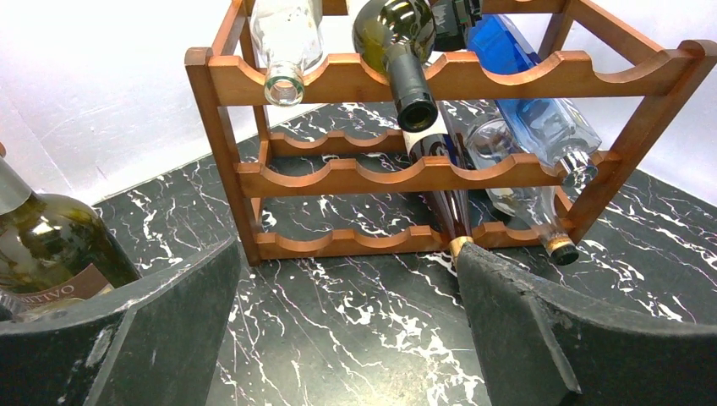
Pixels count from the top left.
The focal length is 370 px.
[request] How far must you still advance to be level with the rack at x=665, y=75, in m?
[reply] 0.205 meters
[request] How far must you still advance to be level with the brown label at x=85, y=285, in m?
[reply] 0.040 meters
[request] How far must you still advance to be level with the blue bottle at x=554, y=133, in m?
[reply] 0.219 meters
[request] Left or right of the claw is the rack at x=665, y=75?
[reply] Right
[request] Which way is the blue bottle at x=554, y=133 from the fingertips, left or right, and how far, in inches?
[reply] Right: 8.4 inches
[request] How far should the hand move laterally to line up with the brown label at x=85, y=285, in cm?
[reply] Left: 18.8 centimeters
